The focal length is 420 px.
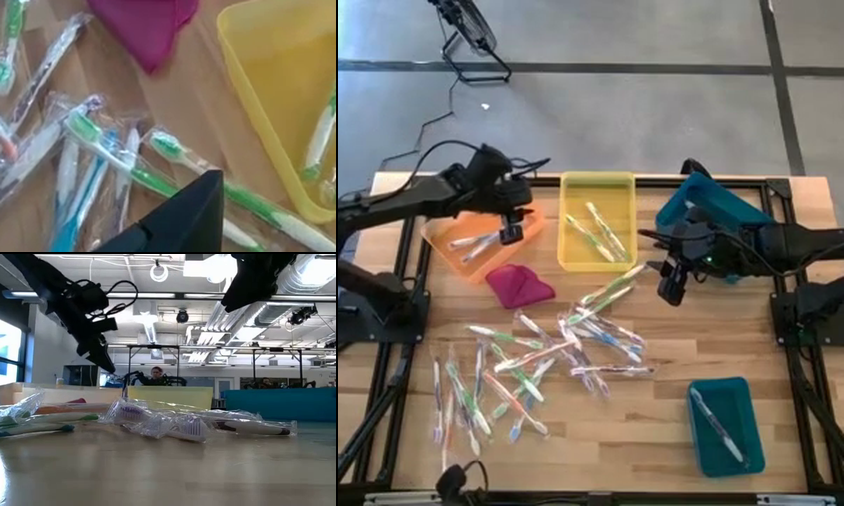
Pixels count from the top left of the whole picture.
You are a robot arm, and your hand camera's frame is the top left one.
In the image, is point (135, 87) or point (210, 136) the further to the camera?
point (135, 87)

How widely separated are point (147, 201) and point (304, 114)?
0.151 m

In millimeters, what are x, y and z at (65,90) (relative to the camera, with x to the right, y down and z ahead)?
(-88, -32, 395)

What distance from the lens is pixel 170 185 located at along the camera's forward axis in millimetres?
330

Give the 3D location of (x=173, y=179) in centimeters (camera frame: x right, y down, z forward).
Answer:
(0.6, 4.2, 33.9)

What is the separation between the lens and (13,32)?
1.408 ft

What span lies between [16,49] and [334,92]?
295 millimetres

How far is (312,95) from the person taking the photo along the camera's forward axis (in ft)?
1.173

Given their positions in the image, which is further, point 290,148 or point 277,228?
point 290,148

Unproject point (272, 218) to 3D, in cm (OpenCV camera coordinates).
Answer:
(7.8, 6.9, 30.4)

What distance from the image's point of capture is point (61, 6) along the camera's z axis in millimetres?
442

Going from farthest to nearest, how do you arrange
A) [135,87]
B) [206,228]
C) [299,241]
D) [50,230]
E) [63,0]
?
[63,0] → [135,87] → [50,230] → [299,241] → [206,228]

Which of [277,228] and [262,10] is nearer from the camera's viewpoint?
[277,228]

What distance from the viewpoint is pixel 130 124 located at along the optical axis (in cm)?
36.8

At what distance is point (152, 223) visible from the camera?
0.076 metres

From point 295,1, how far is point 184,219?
0.316 meters

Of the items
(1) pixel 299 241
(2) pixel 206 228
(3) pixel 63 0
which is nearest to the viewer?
(2) pixel 206 228

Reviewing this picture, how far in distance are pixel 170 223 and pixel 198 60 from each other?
0.328 metres

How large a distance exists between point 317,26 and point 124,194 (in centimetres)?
23.3

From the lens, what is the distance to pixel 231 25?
344 mm

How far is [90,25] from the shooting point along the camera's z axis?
0.428 meters

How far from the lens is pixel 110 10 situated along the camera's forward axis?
41.7 centimetres

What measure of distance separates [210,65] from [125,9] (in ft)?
0.331
